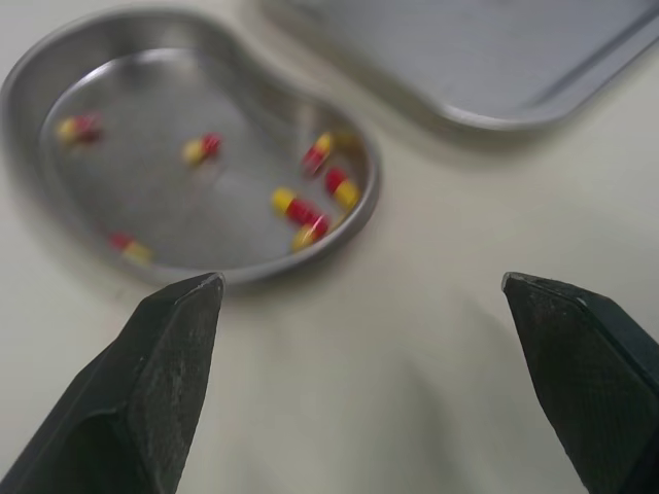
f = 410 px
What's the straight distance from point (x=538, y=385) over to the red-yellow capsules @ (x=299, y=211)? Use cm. 10.7 centimeters
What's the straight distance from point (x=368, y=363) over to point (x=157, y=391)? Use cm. 8.9 centimeters
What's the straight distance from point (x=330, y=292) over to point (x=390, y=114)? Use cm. 10.9 centimeters
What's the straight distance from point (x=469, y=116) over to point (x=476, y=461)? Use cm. 14.6 centimeters
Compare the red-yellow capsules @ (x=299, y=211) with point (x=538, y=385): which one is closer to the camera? point (x=538, y=385)
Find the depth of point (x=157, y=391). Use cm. 6.2 centimeters
